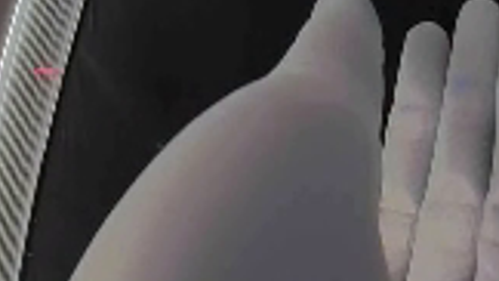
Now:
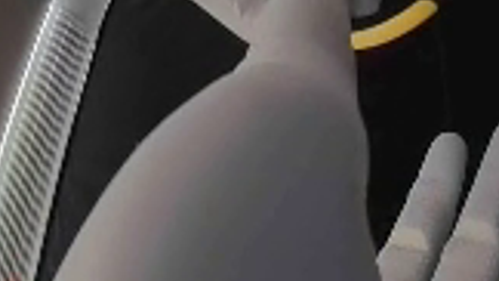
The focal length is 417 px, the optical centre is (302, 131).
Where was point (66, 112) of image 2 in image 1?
out of view
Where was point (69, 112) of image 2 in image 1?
out of view
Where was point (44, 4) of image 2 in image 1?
out of view
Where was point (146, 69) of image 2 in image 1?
out of view
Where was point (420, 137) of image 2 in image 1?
out of view
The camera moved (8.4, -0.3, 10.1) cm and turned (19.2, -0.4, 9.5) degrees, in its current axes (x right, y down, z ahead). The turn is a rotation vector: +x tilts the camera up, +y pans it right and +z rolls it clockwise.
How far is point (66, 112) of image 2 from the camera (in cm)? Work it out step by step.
Match in image 1: out of view, so can't triangulate
Depth by eye ~ 137.5 cm
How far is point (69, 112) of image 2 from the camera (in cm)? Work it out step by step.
Match in image 1: out of view, so can't triangulate
Depth by eye ~ 138.3 cm
